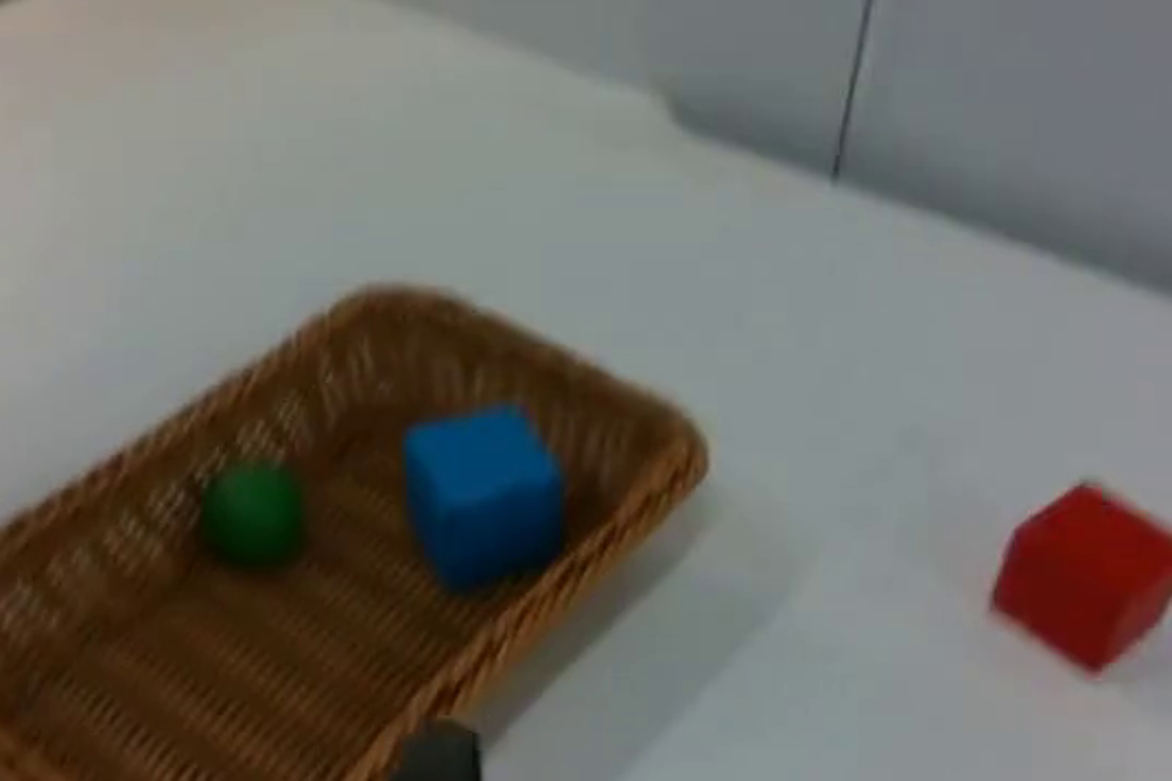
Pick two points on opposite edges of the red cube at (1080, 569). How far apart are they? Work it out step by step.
Actual span ≈ 6.4 cm
Opposite edges: (1020, 529), (1156, 620)
Span in pixels = √((1156 - 1020)² + (620 - 529)²) = 164 px
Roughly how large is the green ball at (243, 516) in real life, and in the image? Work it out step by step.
Actual span ≈ 4.0 cm
Opposite edges: (202, 516), (302, 516)
Span in pixels = 302 - 202 = 100 px
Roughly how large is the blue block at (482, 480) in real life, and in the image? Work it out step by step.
Actual span ≈ 6.7 cm
Opposite edges: (466, 416), (506, 575)
Span in pixels = √((506 - 466)² + (575 - 416)²) = 164 px
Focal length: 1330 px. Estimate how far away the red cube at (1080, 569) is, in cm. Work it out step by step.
Depth = focal length × actual span / span in pixels = 1330 × 6.4 / 164 = 51.9 cm
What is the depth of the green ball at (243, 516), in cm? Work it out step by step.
Depth = focal length × actual span / span in pixels = 1330 × 4.0 / 100 = 53.2 cm
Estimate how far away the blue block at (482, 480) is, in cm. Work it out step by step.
Depth = focal length × actual span / span in pixels = 1330 × 6.7 / 164 = 54.3 cm
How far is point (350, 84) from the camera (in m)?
0.925
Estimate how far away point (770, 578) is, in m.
0.567
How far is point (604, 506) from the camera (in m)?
0.582
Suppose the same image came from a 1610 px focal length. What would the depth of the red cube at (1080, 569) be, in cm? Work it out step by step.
Depth = focal length × actual span / span in pixels = 1610 × 6.4 / 164 = 62.8 cm
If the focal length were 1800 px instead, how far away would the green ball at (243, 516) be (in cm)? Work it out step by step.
Depth = focal length × actual span / span in pixels = 1800 × 4.0 / 100 = 72.0 cm
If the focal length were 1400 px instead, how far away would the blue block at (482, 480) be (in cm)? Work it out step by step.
Depth = focal length × actual span / span in pixels = 1400 × 6.7 / 164 = 57.2 cm
